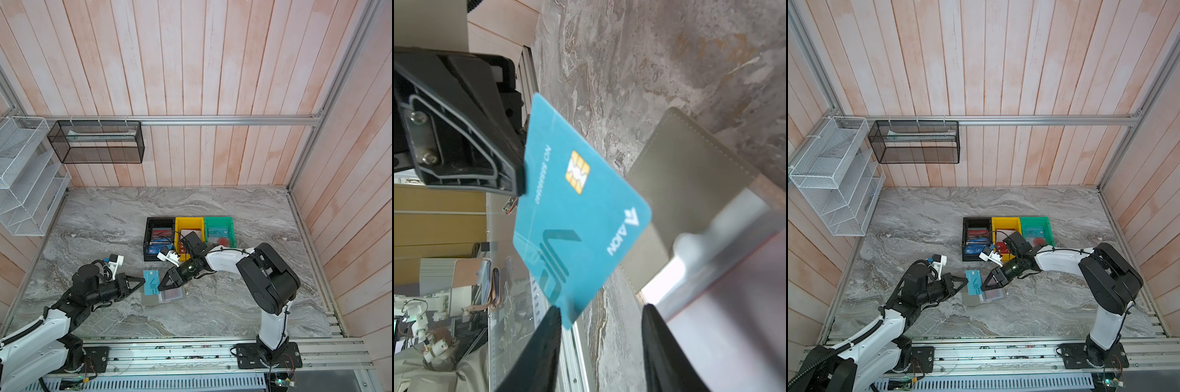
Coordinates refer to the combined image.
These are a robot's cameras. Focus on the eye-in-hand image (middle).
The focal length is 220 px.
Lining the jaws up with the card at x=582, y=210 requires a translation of 5 millimeters to the left and 50 millimeters up.
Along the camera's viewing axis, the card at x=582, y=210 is 73 millimeters out.
